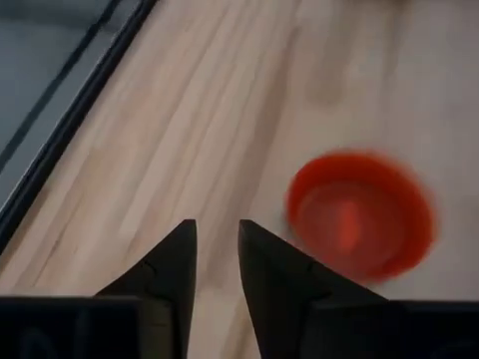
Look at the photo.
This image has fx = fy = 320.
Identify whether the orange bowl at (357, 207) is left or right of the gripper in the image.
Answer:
right
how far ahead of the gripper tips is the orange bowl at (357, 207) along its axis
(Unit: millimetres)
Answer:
187 millimetres
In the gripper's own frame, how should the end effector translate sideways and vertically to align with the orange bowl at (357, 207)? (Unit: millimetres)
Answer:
148 millimetres right and 73 millimetres down
